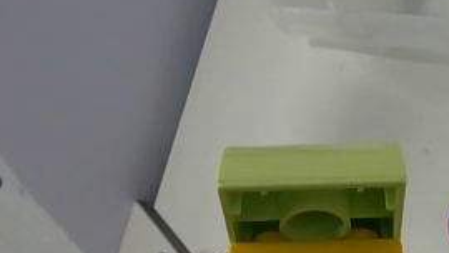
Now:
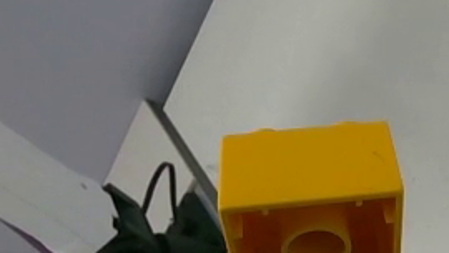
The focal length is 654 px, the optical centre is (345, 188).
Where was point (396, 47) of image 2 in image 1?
[347, 112]
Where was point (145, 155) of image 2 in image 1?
[142, 252]
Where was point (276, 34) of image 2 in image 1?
[244, 119]
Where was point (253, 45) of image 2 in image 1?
[225, 133]
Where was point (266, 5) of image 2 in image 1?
[232, 95]
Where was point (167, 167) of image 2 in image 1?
out of view
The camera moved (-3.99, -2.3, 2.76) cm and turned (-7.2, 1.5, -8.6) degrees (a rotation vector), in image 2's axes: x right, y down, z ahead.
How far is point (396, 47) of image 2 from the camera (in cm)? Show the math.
Same point in image 1: (347, 112)
Lens distortion: small
Without the rotation = (347, 112) rotated by (7.2, -1.5, 8.6) degrees = (348, 27)
Shift in x = 348 − 396 = -48 px
Pixels from centre = 348 − 345 = 3 px
Depth = (focal length × move right − pixels from centre × move ahead) ÷ shift = (654 × (-3.99) − 3 × 2.76) ÷ (-48) = (-2609.46 − 8.28) ÷ (-48) = -2617.74 ÷ (-48) = 54.5 cm
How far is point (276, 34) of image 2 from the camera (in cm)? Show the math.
Same point in image 1: (244, 119)
Lens distortion: small
Without the rotation = (244, 119) rotated by (7.2, -1.5, 8.6) degrees = (242, 18)
Shift in x = 242 − 276 = -34 px
Pixels from centre = 242 − 345 = -103 px
Depth = (focal length × move right − pixels from centre × move ahead) ÷ shift = (654 × (-3.99) − (-103) × 2.76) ÷ (-34) = (-2609.46 − (-284.28)) ÷ (-34) = -2325.18 ÷ (-34) = 68.4 cm
